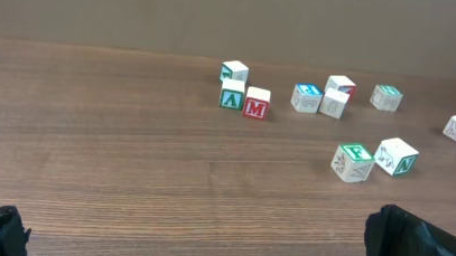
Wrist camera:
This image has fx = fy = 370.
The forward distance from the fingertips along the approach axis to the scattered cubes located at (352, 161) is 240 millimeters.
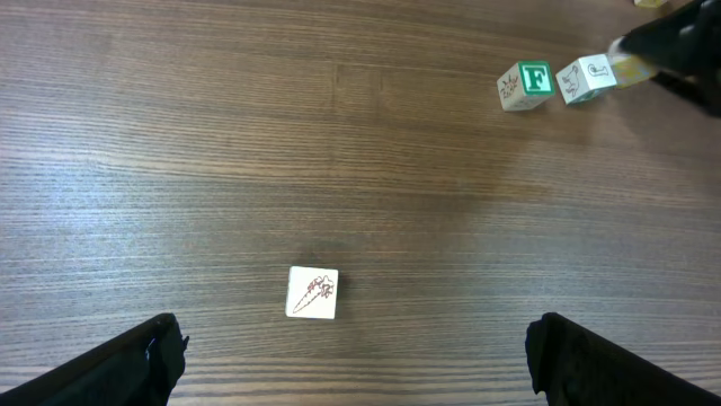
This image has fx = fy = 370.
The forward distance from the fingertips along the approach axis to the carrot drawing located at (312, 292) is 106 millimeters.
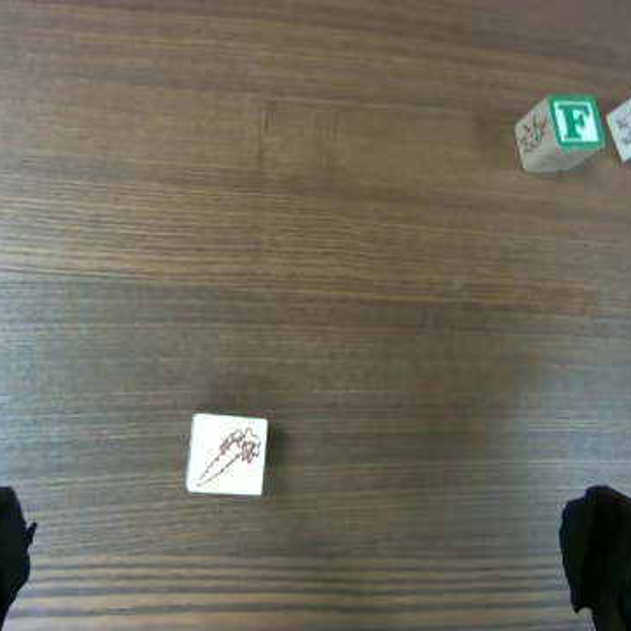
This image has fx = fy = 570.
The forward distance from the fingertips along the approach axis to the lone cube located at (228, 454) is 106 millimeters.
